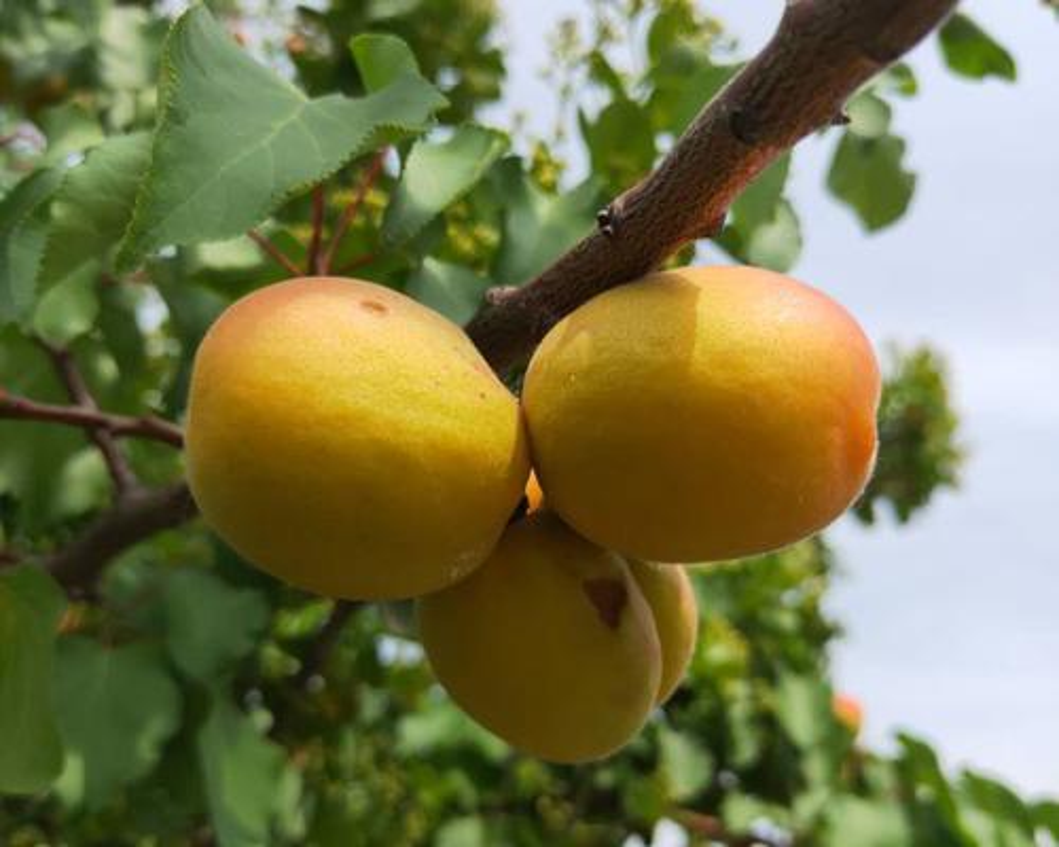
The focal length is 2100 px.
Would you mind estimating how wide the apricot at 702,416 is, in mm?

40 millimeters

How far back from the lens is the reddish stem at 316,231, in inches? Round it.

14 inches

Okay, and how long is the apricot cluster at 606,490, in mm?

95 millimeters

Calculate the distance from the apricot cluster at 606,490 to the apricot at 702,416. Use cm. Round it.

2 centimeters

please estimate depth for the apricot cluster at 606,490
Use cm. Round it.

30 centimeters

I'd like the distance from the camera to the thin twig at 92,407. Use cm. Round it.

41 centimeters

